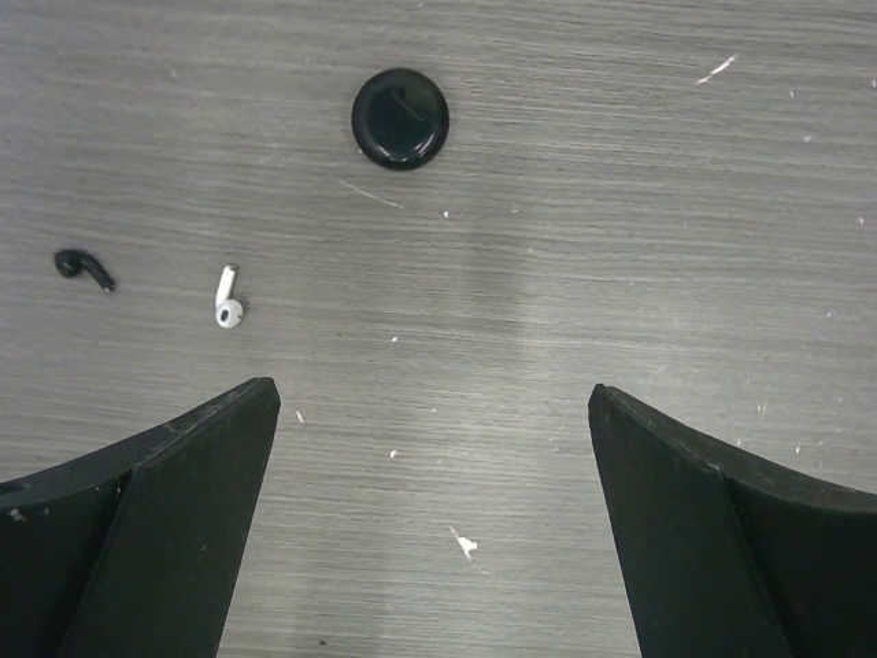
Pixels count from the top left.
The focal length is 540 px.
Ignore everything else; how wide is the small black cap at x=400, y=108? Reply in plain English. I'd say 4.7 cm.
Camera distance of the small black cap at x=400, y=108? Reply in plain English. About 26.0 cm from the camera.
